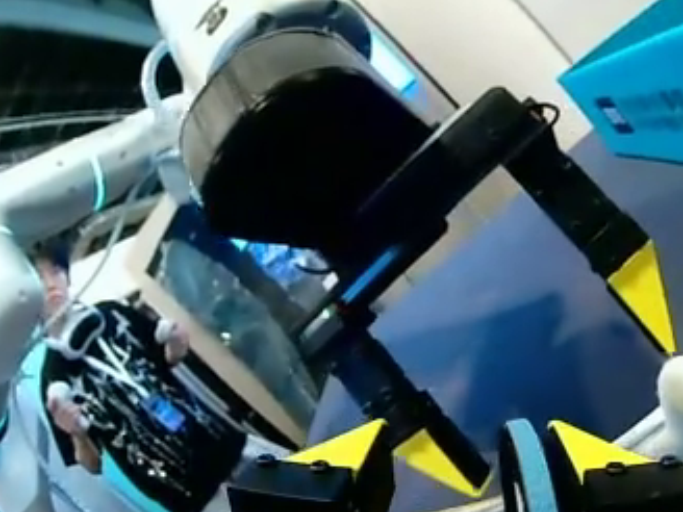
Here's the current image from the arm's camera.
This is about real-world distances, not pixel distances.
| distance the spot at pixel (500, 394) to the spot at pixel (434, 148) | 271 mm |
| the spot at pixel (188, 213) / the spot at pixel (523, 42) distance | 1980 mm |
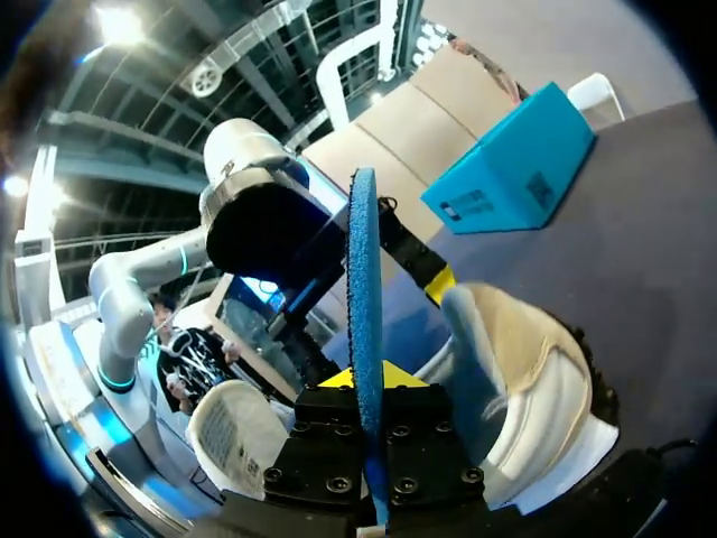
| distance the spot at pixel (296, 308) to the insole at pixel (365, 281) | 114 mm |
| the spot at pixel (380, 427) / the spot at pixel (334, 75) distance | 5090 mm |
